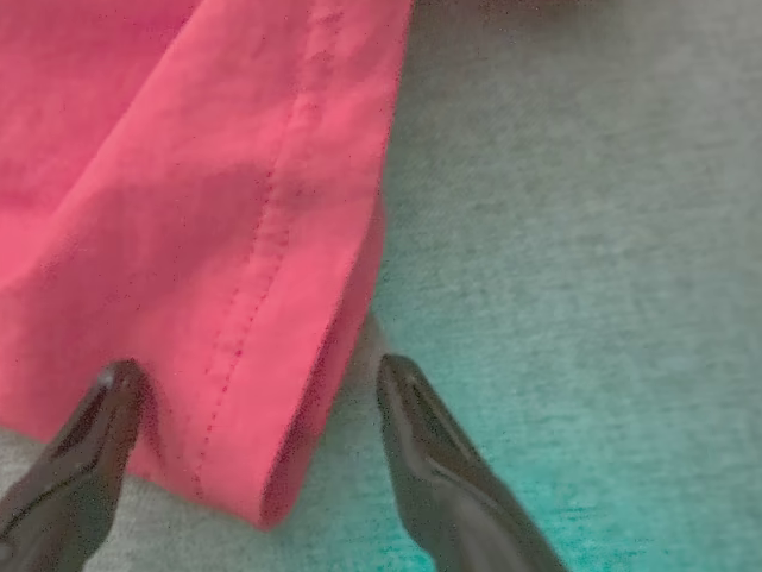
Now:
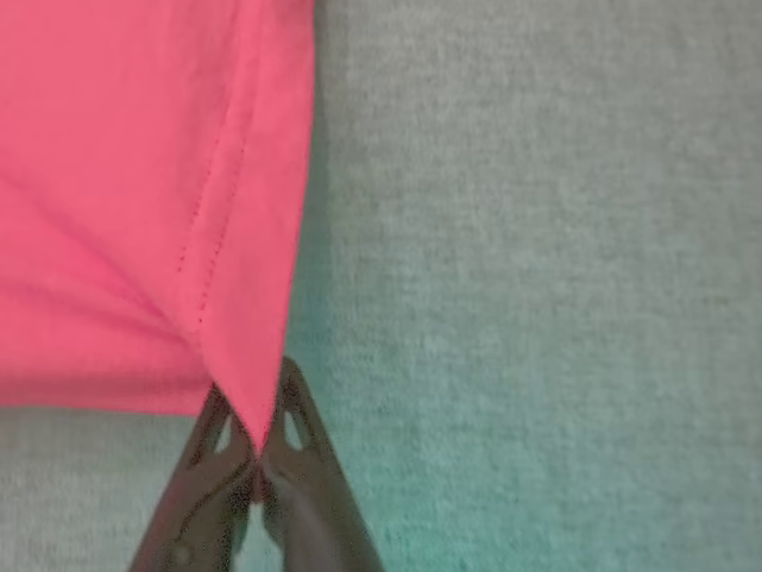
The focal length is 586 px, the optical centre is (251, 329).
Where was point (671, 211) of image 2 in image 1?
out of view
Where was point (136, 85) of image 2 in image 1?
out of view
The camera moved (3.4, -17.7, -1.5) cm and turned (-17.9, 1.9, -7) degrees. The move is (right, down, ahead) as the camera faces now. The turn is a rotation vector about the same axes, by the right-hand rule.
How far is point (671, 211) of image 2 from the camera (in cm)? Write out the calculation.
In image 1: out of view, so can't triangulate
Estimated depth ~ 12.7 cm
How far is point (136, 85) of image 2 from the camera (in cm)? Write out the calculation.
In image 1: out of view, so can't triangulate
Estimated depth ~ 13.2 cm
